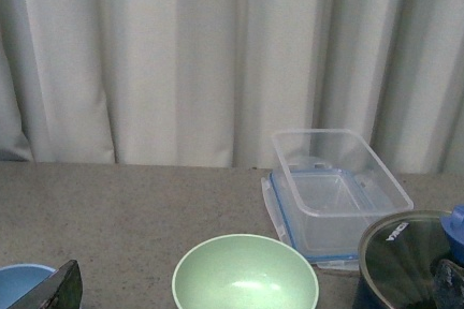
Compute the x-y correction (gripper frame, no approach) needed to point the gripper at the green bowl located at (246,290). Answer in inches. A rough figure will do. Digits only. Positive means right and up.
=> [1, -10]
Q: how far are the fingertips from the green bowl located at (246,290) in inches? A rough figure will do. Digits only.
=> 14
